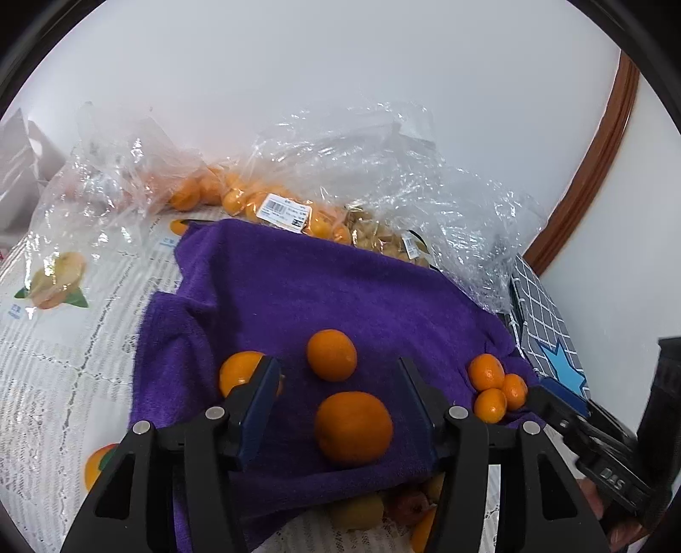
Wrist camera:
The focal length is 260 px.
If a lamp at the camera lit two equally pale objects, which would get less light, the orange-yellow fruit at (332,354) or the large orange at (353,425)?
the orange-yellow fruit
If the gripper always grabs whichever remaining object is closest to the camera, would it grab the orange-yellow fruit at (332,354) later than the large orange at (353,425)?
yes
